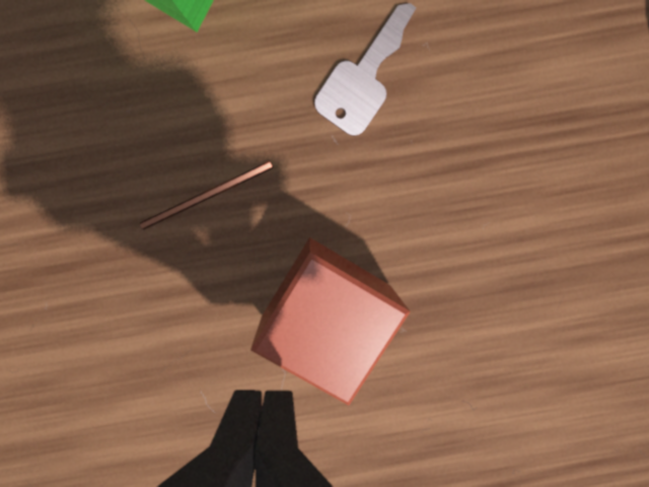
Q1. Determine whether the block at <329, 322> is located at a distance greater than 10 inches from the camera.
A1. No

Q2. From this vantage point, how far off is the key at <361, 80> in inches?
A2. 6.3

Q3. please estimate depth for the point at <369, 303>
I need it in inches.
A3. 5.4

